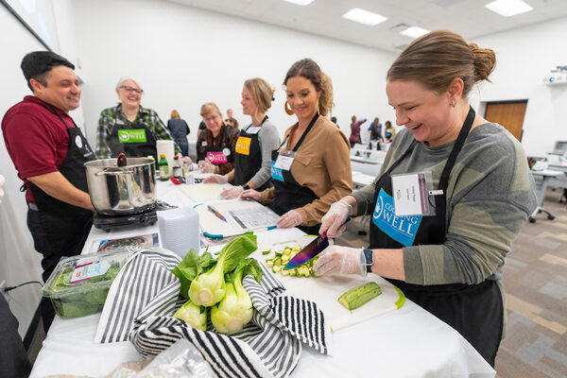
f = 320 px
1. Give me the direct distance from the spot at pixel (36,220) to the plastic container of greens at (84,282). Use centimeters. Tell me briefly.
About 91.1 centimetres, straight-line.
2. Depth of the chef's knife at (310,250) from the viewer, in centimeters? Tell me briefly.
Roughly 102.4 centimetres.
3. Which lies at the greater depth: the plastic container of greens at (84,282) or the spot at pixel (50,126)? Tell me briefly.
the spot at pixel (50,126)
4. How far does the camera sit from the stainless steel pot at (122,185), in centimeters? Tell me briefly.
About 117.0 centimetres from the camera.
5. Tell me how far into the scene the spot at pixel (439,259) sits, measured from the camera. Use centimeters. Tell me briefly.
Estimated at 82.5 centimetres.
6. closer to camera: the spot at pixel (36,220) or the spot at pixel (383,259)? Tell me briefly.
Going with the spot at pixel (383,259).
